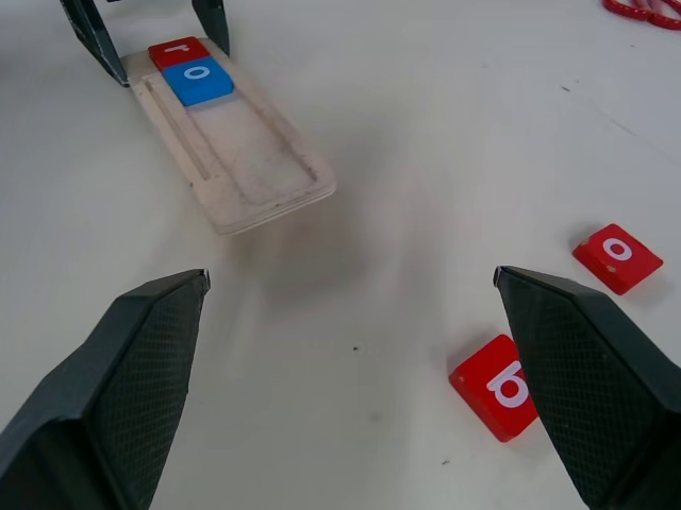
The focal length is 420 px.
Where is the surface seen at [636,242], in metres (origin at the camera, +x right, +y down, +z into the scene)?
(0.153, -0.006, 0.209)

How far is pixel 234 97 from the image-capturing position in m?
0.237

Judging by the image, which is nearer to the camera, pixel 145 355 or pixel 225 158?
pixel 145 355

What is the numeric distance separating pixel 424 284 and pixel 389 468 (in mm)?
82

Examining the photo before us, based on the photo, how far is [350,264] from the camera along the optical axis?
0.660 feet

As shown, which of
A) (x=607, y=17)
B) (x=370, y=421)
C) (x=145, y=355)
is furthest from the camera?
(x=607, y=17)

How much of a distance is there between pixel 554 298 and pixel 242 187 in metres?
0.154

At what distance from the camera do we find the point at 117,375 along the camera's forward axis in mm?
61

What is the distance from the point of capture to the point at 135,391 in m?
0.065

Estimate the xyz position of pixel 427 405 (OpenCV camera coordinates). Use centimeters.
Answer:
(3.6, 5.9, 16.2)

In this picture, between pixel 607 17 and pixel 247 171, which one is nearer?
pixel 247 171

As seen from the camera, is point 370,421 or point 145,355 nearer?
point 145,355

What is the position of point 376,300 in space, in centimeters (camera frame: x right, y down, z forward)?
(1.9, 2.1, 19.1)

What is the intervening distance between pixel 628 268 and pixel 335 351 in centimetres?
14.7

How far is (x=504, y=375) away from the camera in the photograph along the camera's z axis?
16.5cm

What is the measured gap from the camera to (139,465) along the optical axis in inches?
2.59

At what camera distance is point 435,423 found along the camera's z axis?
15.8cm

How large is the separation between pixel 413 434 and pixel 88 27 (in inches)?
10.51

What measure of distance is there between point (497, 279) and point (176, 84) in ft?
0.677

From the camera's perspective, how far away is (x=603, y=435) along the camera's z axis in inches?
2.56

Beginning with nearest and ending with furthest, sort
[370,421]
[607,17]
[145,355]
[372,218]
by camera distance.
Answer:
[145,355] < [370,421] < [372,218] < [607,17]

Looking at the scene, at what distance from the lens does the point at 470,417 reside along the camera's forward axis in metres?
0.160

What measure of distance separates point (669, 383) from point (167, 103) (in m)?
0.241
